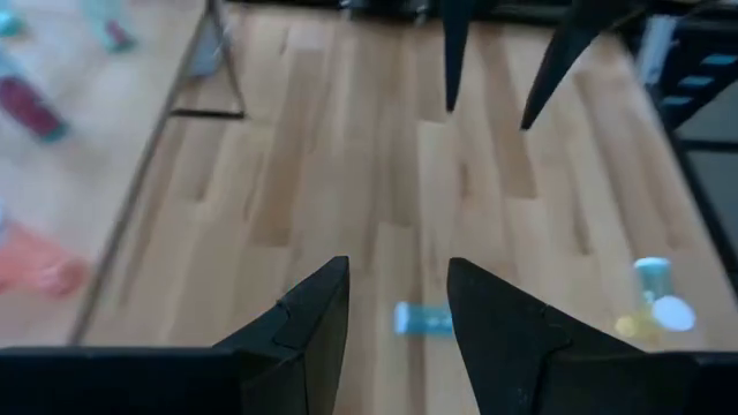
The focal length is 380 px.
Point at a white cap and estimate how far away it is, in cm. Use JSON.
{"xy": [672, 312], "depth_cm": 29.5}
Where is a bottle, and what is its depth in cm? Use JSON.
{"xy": [39, 269], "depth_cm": 19.2}
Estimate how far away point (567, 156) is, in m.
0.440
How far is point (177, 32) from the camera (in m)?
0.283
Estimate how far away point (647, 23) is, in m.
0.516
